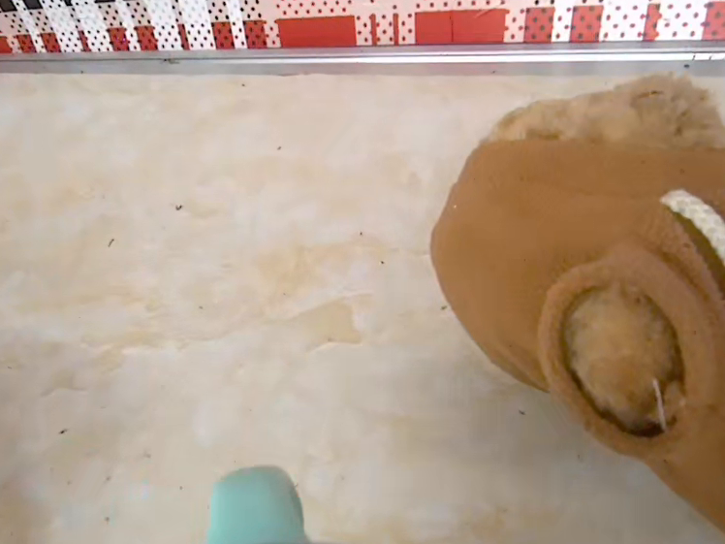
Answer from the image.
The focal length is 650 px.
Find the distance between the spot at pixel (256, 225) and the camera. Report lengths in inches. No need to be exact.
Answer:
approx. 16 in
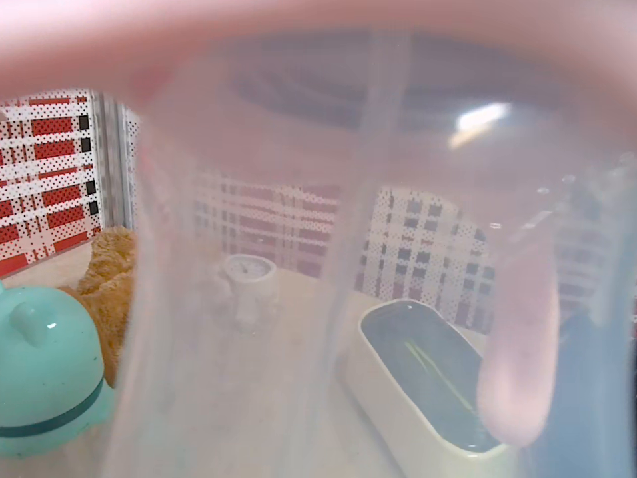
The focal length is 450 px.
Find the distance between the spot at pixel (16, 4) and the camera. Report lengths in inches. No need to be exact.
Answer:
approx. 2 in
